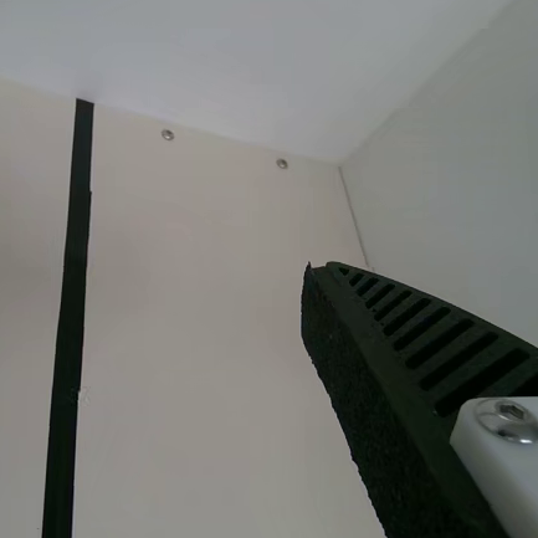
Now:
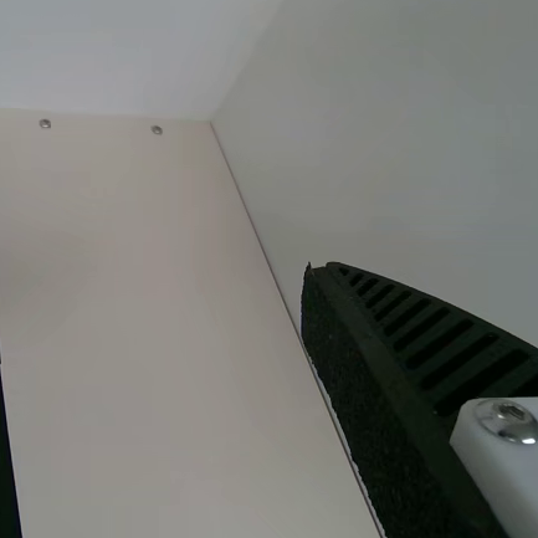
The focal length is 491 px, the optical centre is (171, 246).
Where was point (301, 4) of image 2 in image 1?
[488, 49]
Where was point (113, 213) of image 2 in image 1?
[225, 244]
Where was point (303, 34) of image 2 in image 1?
[485, 83]
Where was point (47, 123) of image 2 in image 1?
[170, 135]
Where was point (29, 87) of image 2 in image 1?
[160, 93]
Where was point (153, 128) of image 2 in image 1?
[279, 161]
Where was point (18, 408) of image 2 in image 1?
[88, 447]
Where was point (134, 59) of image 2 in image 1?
[279, 82]
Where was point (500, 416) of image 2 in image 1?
on the gripper
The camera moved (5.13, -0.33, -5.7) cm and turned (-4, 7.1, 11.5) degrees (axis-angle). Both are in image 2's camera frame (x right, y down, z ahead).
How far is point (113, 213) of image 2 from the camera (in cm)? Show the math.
Match in image 1: (225, 244)
Lens distortion: small
Without the rotation = (225, 244) rotated by (4, -7.1, -11.5) degrees = (159, 205)
Disparity in x = 159 − 113 = 46 px
Pixels from centre = 159 − 171 = -12 px
Depth = (focal length × move right − pixels from centre × move ahead) ÷ disparity = (491 × 5.13 − (-12) × (-5.7)) ÷ 46 = (2518.83 − 68.4) ÷ 46 = 2450.43 ÷ 46 = 53.3 cm
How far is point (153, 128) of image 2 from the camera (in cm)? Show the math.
Match in image 1: (279, 161)
Lens distortion: small
Without the rotation = (279, 161) rotated by (4, -7.1, -11.5) degrees = (196, 113)
Disparity in x = 196 − 153 = 43 px
Pixels from centre = 196 − 171 = 25 px
Depth = (focal length × move right − pixels from centre × move ahead) ÷ disparity = (491 × 5.13 − 25 × (-5.7)) ÷ 43 = (2518.83 − (-142.5)) ÷ 43 = 2661.33 ÷ 43 = 61.9 cm
